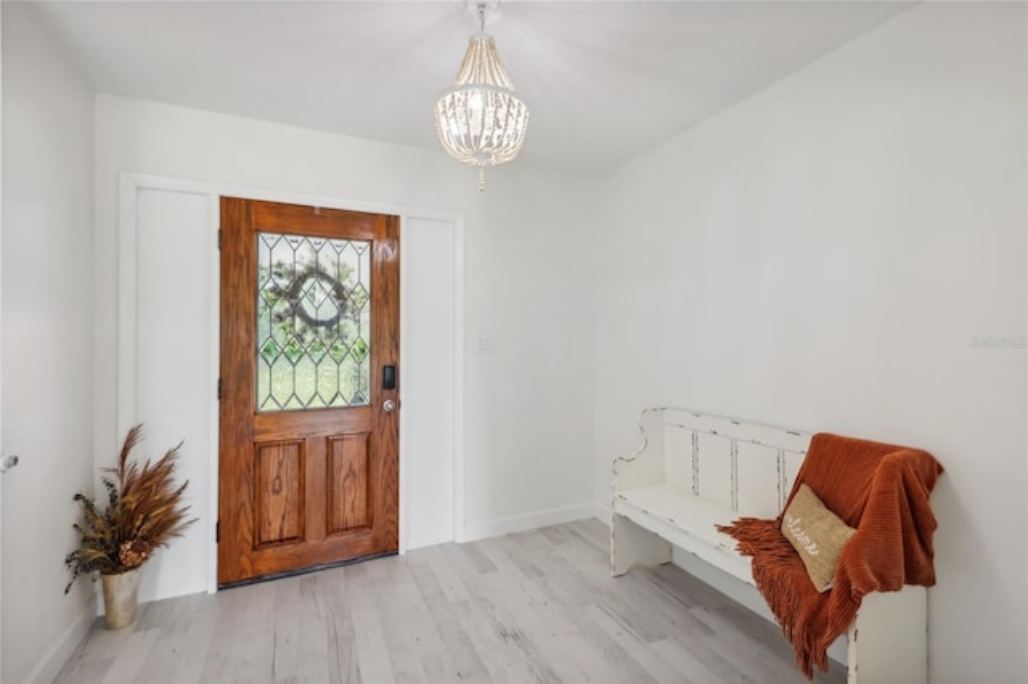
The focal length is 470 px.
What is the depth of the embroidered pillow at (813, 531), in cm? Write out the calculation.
Edges: (802, 483), (822, 592)
Physical size ≈ 40.3 cm
Apparent size = √((822 - 802)² + (592 - 483)²) = 111 px
Distance = focal length · physical size / apparent size = 470 · 40.3 / 111 = 170.6 cm
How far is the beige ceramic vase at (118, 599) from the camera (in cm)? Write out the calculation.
Edges: (121, 572), (121, 629)
Physical size ≈ 25.9 cm
Apparent size = 629 - 572 = 57 px
Distance = focal length · physical size / apparent size = 470 · 25.9 / 57 = 213.6 cm
